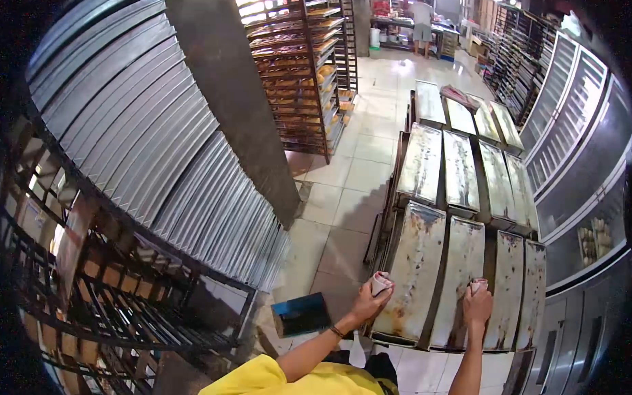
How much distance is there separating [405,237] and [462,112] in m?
0.791

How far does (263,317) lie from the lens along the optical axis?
130.3 cm

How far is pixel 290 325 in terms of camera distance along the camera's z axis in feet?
4.304

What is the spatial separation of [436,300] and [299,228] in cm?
135.0

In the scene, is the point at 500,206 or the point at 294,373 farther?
the point at 500,206

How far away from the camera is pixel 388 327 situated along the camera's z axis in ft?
1.466

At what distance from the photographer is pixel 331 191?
1942mm

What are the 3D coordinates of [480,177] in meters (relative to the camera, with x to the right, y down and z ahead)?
(0.685, -0.087, 0.677)

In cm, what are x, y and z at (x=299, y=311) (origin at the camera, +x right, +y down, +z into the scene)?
(-12.2, 82.4, 135.3)

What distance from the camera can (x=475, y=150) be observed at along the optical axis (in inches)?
28.26

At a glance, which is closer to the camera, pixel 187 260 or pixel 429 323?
pixel 429 323

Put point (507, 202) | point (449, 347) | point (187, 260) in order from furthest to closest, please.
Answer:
1. point (187, 260)
2. point (507, 202)
3. point (449, 347)

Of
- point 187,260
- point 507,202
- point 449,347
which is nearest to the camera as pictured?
point 449,347

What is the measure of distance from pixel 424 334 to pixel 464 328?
123 millimetres

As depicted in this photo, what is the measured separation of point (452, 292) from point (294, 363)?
0.466 meters

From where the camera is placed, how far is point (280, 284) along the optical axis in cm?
141.0

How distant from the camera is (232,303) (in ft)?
4.626

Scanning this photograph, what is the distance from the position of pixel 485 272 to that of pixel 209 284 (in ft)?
6.165

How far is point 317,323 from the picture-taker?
1400 millimetres

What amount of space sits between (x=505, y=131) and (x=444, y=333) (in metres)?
1.044

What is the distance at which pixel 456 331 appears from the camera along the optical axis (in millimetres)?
391

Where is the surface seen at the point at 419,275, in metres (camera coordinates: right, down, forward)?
(0.288, 0.216, 0.504)
